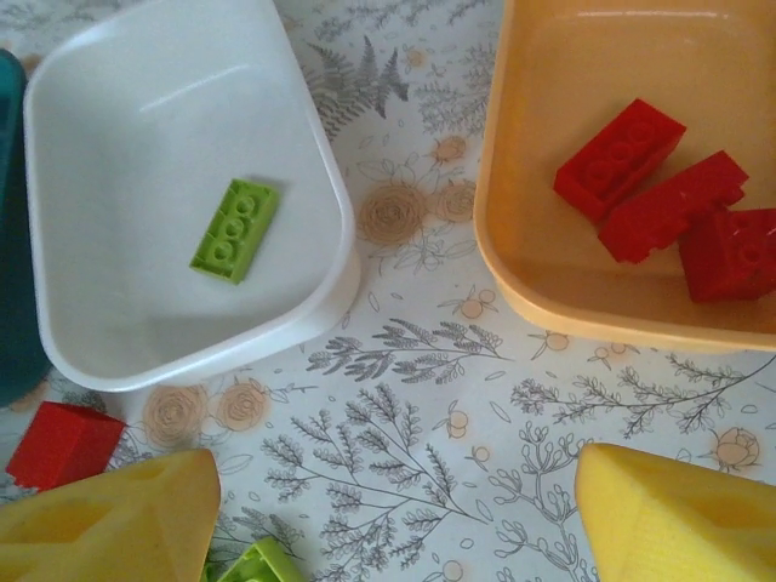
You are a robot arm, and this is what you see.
[request] Would the fingertips overshoot the level of the white tub located at (73, 352) were the gripper moved 7 inches forward along its axis?
[reply] Yes
[request] Horizontal position check: is the white tub located at (73, 352) right or left of the orange tub located at (534, 267) in the image?
[reply] left
